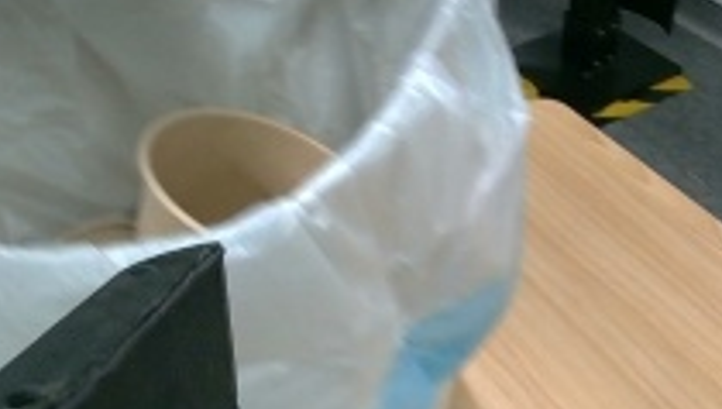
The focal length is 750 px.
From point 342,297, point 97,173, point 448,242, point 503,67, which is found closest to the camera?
point 342,297

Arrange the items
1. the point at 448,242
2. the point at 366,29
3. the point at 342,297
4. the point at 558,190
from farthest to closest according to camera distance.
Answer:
1. the point at 558,190
2. the point at 366,29
3. the point at 448,242
4. the point at 342,297

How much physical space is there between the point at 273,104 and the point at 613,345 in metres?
0.232

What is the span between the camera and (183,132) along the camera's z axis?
9.96 inches

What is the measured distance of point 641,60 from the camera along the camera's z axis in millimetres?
1616

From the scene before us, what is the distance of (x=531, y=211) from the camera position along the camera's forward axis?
0.504 metres

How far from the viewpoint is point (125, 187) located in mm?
370

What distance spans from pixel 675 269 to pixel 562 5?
59.43 inches

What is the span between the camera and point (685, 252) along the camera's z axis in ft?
1.505

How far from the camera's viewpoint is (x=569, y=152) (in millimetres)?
546

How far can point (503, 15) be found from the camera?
181.8cm

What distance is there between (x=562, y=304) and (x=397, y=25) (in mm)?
215

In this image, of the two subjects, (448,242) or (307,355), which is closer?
(307,355)

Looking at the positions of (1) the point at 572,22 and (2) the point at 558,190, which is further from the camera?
(1) the point at 572,22

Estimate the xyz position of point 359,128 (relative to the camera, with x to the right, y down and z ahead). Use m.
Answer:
(0.001, -0.035, 0.358)

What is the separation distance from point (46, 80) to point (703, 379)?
35.4 cm

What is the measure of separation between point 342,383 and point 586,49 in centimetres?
151.2

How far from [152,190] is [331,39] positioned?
13.8 cm

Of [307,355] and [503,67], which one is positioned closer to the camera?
[307,355]

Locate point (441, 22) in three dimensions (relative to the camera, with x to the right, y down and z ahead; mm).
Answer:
(26, -56, 232)

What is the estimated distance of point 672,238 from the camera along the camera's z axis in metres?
0.469

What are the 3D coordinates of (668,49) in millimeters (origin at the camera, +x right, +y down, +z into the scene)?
(716, -362, 1660)

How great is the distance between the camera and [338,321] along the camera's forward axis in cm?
19.8
